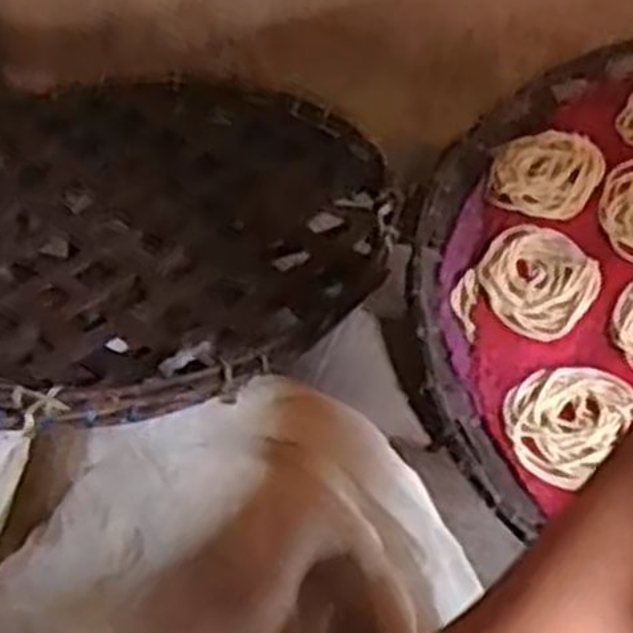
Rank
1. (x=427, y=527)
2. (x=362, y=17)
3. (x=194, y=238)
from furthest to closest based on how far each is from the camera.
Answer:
(x=362, y=17) → (x=194, y=238) → (x=427, y=527)

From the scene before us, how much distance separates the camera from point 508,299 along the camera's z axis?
62.6cm

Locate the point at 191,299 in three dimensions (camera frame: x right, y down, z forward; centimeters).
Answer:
(-6.9, -0.9, 58.1)

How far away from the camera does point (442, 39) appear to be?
987mm

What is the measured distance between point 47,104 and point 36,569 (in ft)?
1.150

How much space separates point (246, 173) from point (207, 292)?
12.5 centimetres

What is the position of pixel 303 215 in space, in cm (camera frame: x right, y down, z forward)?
(-0.8, -6.0, 64.0)

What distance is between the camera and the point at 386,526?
544 mm

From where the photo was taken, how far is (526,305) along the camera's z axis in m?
0.623

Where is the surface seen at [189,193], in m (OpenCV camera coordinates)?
(-0.080, -0.077, 0.665)

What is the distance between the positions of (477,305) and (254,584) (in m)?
0.221

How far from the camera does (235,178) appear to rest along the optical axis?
26.58 inches

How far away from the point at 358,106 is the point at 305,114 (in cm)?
35.0

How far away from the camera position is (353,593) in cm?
56.4

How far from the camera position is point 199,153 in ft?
2.292

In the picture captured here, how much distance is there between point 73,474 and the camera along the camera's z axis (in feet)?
1.772

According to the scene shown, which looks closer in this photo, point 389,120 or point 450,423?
point 450,423

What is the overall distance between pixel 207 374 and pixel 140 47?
0.630m

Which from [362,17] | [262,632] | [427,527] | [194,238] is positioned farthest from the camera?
[362,17]

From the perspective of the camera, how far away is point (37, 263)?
62.2cm

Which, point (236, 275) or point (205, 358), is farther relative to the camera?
point (236, 275)

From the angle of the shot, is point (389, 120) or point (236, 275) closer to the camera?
point (236, 275)

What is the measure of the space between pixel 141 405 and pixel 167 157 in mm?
237
